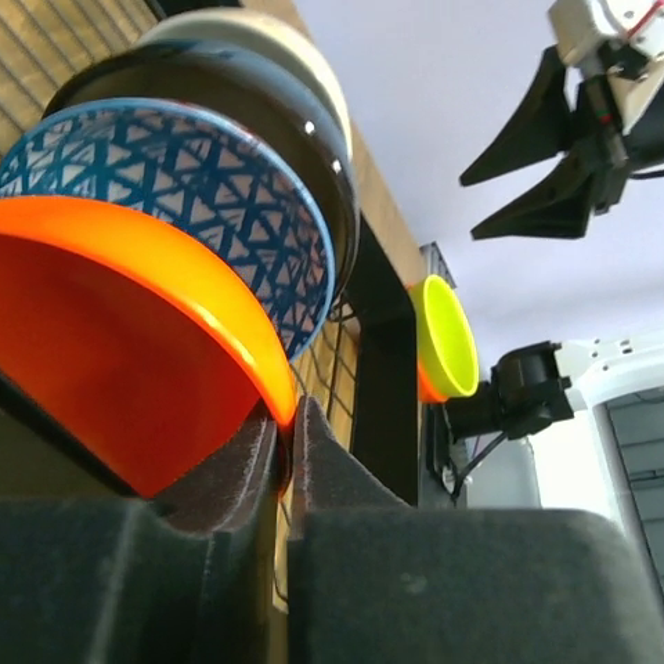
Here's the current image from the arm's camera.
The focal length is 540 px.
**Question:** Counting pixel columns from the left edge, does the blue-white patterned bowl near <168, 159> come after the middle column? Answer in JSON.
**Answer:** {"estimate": "no"}

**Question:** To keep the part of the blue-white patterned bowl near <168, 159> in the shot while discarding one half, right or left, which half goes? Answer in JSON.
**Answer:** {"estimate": "right"}

